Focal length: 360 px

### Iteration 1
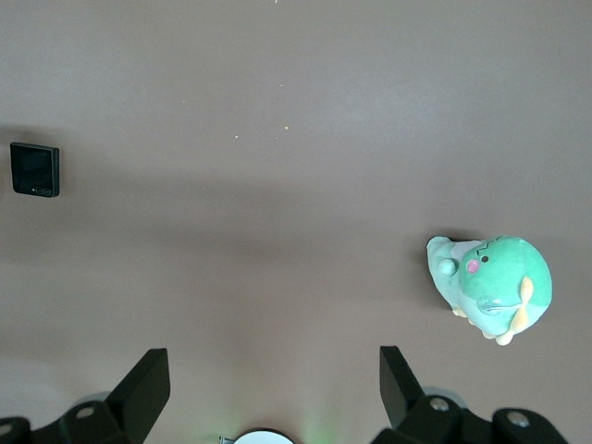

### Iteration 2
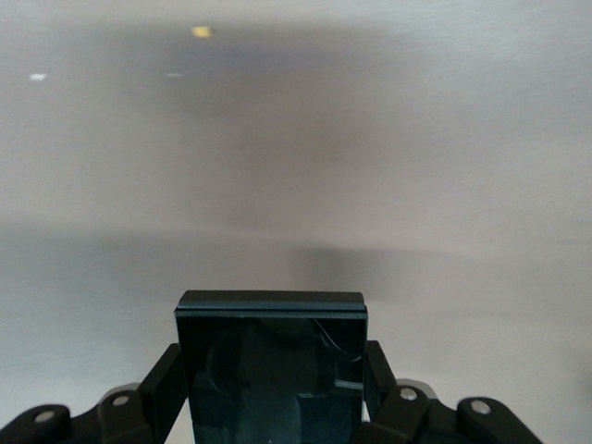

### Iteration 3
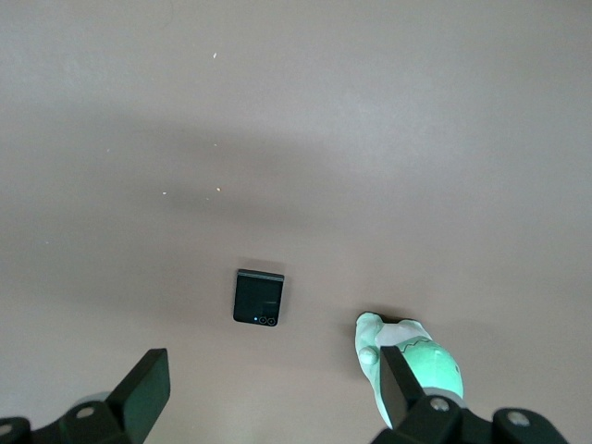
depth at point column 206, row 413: 61.8 cm
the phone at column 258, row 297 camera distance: 54.9 cm
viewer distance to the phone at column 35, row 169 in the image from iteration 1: 58.4 cm
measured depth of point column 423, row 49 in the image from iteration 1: 51.9 cm
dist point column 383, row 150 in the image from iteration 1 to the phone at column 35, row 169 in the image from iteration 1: 56.6 cm
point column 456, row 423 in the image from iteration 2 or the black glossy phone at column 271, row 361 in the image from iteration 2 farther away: the black glossy phone at column 271, row 361 in the image from iteration 2
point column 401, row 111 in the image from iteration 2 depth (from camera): 15.2 cm
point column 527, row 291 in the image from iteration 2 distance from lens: 18.6 cm
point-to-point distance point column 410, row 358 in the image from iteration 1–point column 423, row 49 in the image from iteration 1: 50.6 cm
